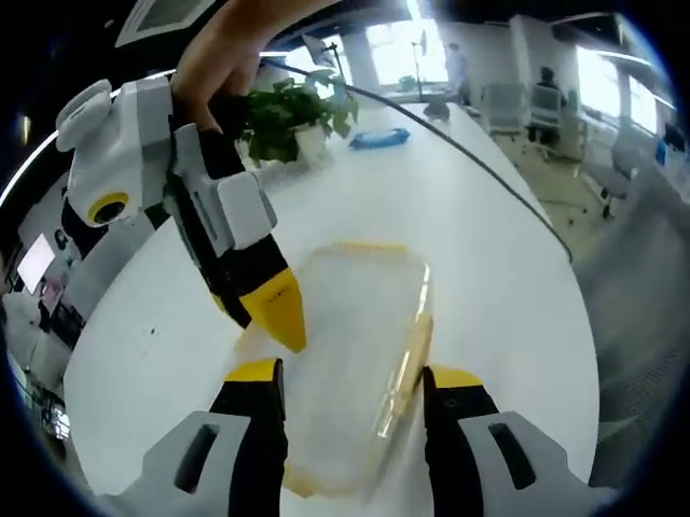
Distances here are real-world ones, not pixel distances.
Distance of the spot at pixel (504, 241) relative to the spot at pixel (539, 331)?
127 mm
The white table at (485, 237) further away than the spot at pixel (470, 293)?
yes
how far away is the spot at pixel (504, 241) from the camera in this shot
239 mm
